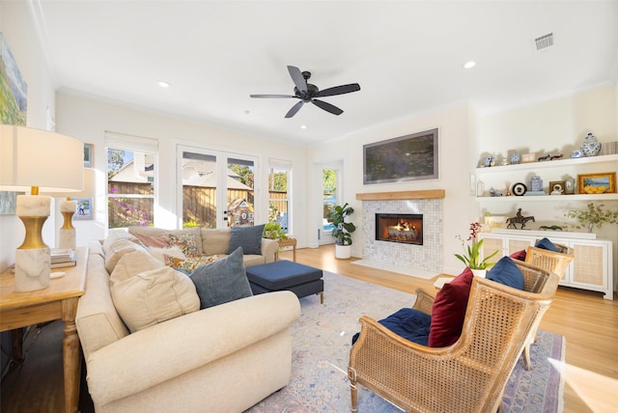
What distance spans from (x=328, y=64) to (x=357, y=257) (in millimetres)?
3839

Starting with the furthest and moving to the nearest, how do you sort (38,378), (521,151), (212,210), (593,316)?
(212,210)
(521,151)
(593,316)
(38,378)

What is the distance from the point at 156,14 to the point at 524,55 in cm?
363

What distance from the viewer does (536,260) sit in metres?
1.62

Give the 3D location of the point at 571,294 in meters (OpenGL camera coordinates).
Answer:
(3.27, -1.10, -3.14)

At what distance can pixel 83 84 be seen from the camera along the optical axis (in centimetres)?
333

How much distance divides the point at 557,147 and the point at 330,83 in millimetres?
3438

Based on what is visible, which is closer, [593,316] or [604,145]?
[593,316]

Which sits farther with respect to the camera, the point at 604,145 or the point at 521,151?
the point at 521,151

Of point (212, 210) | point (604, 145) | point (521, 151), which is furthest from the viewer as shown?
point (212, 210)

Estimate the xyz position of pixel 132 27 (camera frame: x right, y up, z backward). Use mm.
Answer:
(-1589, 1615, -2275)

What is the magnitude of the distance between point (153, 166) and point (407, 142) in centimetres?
444

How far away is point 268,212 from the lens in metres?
5.88

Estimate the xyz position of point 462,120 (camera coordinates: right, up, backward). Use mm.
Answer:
(2346, 1325, -3869)

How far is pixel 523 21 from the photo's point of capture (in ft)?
7.20

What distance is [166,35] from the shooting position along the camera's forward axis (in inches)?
93.5

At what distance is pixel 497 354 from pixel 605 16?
3.09m

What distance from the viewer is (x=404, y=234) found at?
466 cm

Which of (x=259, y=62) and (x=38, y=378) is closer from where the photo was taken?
(x=38, y=378)

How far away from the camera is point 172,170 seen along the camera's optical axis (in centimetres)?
440

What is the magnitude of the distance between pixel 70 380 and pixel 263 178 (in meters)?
4.87

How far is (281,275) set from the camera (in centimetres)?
261

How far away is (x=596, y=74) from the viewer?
3.08 m
